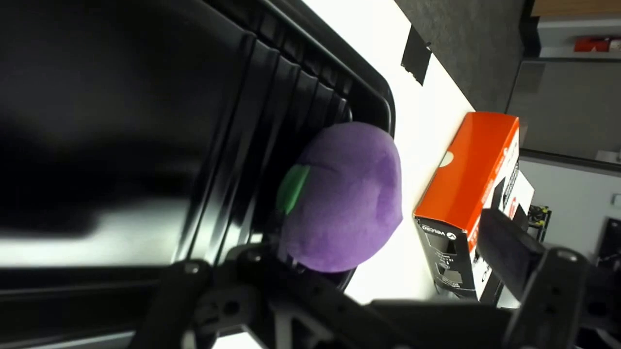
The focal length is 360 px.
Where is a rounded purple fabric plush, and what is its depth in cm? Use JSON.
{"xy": [347, 198], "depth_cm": 17.2}
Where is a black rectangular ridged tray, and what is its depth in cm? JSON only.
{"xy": [146, 121], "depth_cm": 14.0}
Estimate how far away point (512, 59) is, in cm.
330.1
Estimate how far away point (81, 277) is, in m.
0.135
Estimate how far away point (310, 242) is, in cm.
17.6
